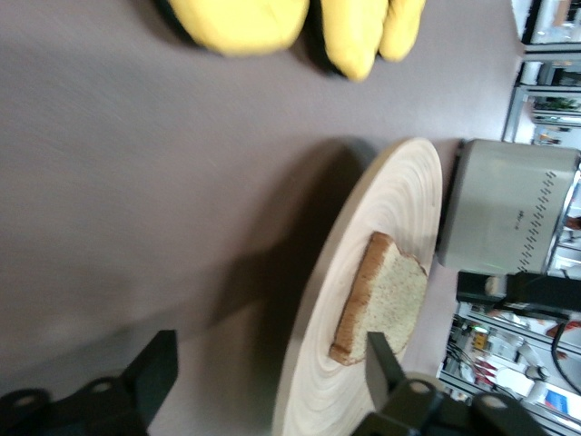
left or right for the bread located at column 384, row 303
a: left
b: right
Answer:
b
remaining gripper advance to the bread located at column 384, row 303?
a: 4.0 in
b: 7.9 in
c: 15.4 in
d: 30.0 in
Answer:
a
